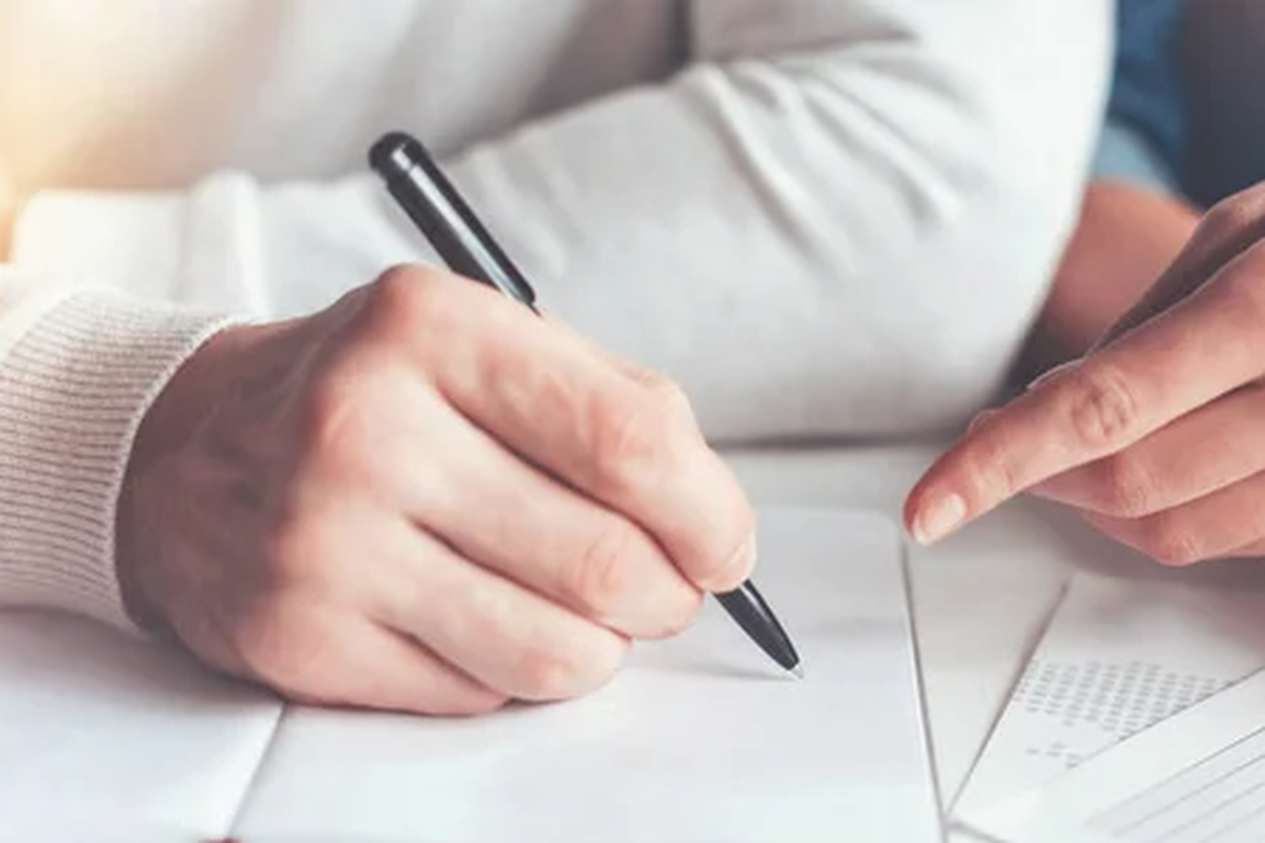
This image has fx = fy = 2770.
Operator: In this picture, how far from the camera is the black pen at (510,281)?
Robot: around 52.2 centimetres
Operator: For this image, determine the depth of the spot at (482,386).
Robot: around 47.8 centimetres
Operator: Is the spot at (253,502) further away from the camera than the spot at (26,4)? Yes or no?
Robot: no
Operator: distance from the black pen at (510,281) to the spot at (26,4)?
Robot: around 18.0 centimetres
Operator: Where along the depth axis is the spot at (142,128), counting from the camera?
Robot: around 66.3 centimetres
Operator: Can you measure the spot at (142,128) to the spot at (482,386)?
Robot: around 22.3 centimetres
